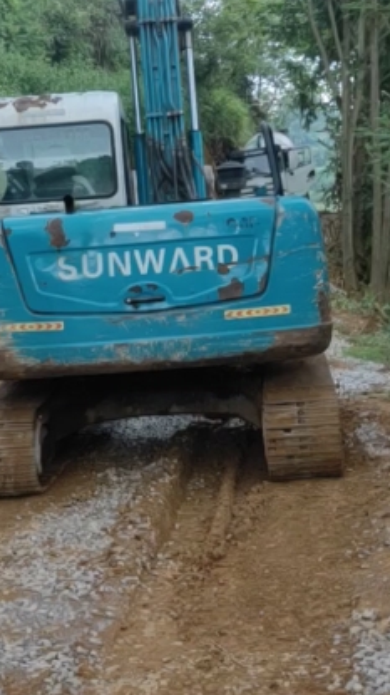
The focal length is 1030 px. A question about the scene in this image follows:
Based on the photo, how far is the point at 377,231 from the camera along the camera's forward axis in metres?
16.6

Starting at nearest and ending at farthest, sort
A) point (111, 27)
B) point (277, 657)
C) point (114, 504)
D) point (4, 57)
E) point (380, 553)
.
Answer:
1. point (277, 657)
2. point (380, 553)
3. point (114, 504)
4. point (4, 57)
5. point (111, 27)

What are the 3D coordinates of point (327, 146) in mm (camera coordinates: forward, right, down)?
(20706, 2651, -4019)

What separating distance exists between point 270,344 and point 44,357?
1.42 meters

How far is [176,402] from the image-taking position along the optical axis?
7.20 m

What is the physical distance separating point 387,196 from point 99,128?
8732 millimetres

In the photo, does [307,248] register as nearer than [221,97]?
Yes

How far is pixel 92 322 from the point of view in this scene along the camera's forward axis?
21.1ft

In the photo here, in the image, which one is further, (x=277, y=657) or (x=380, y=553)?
(x=380, y=553)

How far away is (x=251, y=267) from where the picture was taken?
6.37m

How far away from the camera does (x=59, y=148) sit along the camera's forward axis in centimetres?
822

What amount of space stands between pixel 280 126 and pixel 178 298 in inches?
977

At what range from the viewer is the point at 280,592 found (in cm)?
478

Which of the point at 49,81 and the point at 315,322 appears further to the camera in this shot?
the point at 49,81

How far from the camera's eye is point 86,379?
7499 mm

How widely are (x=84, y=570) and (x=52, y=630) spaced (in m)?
0.76

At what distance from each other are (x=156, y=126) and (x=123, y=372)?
2448mm

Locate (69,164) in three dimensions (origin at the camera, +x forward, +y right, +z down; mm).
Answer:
(8170, -991, -1438)

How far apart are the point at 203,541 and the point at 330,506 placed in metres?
0.85

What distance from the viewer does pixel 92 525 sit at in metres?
5.80

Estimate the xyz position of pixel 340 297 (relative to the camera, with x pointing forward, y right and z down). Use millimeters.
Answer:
(18084, 2562, -879)

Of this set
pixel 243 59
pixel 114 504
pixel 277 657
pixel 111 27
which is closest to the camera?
pixel 277 657

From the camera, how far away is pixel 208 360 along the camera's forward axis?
6469 millimetres
